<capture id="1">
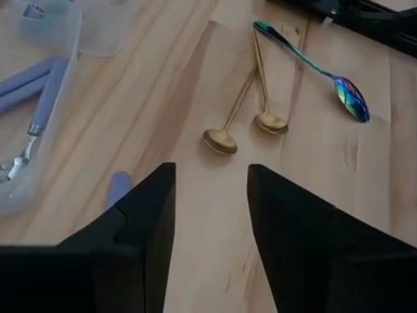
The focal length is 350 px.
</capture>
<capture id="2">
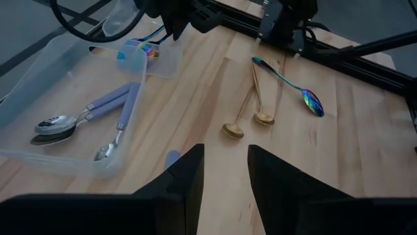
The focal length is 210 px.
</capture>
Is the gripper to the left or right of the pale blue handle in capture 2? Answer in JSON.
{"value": "right"}
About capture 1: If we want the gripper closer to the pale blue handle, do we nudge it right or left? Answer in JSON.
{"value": "left"}
